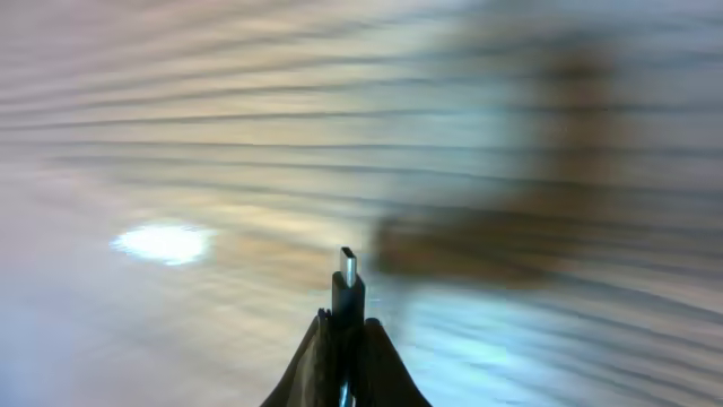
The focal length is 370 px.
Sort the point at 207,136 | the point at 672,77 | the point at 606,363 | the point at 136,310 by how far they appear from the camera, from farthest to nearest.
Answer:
the point at 136,310 → the point at 207,136 → the point at 606,363 → the point at 672,77

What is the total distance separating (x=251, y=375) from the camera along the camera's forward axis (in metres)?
0.14

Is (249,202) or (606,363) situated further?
(249,202)

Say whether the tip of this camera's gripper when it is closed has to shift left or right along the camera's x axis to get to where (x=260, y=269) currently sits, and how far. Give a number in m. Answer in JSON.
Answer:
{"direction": "left", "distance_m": 0.034}

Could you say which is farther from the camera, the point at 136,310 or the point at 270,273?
the point at 136,310

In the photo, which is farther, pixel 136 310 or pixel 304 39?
pixel 136 310

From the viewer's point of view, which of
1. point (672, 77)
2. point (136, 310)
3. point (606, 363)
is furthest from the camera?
point (136, 310)

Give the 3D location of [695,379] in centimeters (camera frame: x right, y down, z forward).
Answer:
(7.7, 4.1, 8.3)

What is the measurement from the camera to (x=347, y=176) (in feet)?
0.34

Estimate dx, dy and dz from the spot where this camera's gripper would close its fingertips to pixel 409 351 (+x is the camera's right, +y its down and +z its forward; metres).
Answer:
(0.016, 0.011, 0.017)

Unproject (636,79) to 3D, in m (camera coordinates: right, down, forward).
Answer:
(0.056, -0.024, 0.072)

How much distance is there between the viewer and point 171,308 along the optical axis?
0.502ft

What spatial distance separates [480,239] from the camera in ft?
0.31

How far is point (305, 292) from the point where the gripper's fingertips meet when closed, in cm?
3.2

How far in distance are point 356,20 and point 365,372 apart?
0.261 ft

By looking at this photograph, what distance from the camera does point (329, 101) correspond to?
0.10 m

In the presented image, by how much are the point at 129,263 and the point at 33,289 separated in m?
0.09

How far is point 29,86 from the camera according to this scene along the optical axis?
0.487 feet

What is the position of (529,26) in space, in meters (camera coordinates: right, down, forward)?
(0.036, -0.037, 0.077)

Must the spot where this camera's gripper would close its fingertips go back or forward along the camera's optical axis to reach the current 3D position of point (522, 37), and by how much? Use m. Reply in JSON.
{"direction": "back", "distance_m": 0.017}

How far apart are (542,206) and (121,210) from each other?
15.3cm

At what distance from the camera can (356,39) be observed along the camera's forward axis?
0.300ft

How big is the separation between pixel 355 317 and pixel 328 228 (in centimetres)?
3.4

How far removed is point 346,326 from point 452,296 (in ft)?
0.11

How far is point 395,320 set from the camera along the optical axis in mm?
111

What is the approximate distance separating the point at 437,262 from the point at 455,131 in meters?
0.04

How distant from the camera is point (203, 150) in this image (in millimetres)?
121
